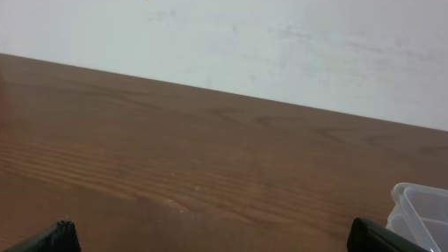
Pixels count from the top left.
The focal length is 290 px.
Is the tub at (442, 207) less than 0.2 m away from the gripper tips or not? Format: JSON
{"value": false}
